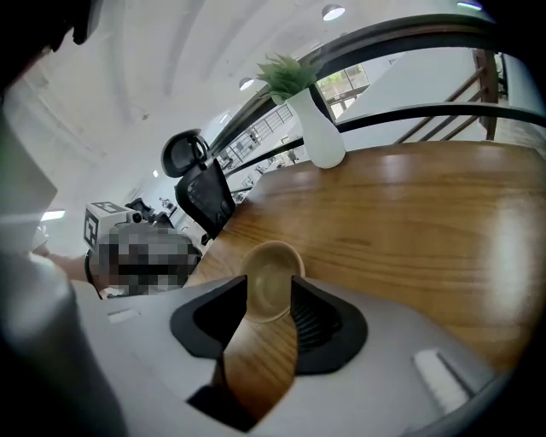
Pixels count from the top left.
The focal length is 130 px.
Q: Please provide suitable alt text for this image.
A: A wrist-level, wide-angle view of a gripper at a wooden table holding a small tan bowl and a white vase with a green plant.
Q: How distant is point column 248, row 217 from the black office chair seen at column 200, row 183? Reply in plain English.
A: Measured in 3D, the distance from the black office chair seen at column 200, row 183 to point column 248, row 217 is 33.8 cm.
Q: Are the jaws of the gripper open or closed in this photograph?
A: The jaws of the gripper are open.
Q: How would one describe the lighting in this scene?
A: Bright indoor lighting
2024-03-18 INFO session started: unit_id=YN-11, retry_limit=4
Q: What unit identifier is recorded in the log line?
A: YN-11
